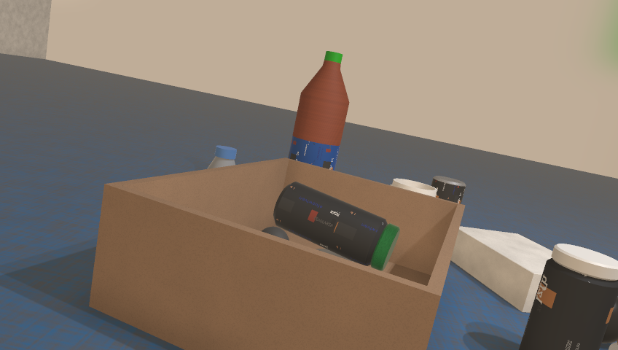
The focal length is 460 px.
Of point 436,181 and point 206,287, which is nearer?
point 206,287

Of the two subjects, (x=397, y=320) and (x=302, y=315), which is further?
(x=302, y=315)

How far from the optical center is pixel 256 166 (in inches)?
25.97

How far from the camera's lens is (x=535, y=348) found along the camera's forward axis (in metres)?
0.474

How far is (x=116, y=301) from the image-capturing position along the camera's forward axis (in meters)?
0.417

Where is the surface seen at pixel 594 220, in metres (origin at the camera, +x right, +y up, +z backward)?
(1.010, -0.161, -1.617)

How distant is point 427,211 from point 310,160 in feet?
0.713

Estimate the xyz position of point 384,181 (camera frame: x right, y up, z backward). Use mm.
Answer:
(252, -21, -1524)

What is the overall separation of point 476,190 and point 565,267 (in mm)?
1350

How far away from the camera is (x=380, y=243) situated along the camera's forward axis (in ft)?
1.669

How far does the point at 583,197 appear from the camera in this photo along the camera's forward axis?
2325mm

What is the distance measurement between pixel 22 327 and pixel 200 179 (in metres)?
0.225

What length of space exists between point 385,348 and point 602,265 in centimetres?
25.6

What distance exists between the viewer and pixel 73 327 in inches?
15.52

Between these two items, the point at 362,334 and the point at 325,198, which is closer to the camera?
the point at 362,334

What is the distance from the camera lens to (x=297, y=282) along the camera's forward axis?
349mm

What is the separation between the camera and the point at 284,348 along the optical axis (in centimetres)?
35.9
